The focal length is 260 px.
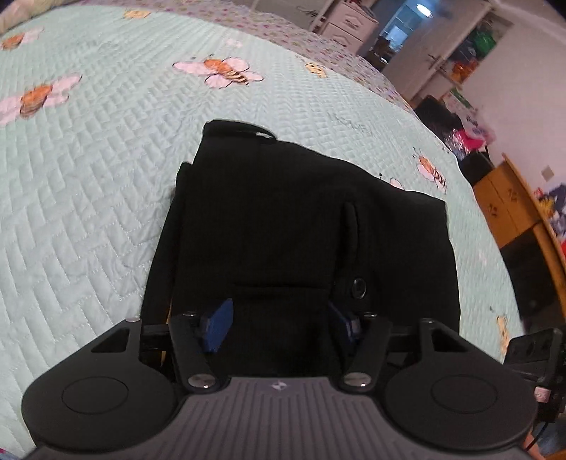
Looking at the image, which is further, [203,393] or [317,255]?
[317,255]

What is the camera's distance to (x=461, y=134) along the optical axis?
141.8 centimetres

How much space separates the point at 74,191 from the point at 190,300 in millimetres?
146

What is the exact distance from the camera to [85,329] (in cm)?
13.1

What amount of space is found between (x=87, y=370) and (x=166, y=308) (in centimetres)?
10.2

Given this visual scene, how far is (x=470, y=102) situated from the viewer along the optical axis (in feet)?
5.06

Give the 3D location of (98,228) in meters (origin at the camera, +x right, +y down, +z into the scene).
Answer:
(-0.141, -0.008, 0.171)

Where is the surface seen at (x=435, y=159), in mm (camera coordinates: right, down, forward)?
(481, -242, 675)

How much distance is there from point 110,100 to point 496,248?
3.019 ft

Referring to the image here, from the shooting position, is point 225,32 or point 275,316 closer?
point 275,316

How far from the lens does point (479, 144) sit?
1.38 m

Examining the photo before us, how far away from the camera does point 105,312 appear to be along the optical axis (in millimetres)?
145

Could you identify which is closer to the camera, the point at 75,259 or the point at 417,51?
the point at 75,259

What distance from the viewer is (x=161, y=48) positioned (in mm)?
369

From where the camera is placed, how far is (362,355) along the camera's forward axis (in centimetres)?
7.2

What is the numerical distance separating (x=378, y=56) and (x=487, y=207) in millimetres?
3571

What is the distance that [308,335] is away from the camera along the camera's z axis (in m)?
0.16
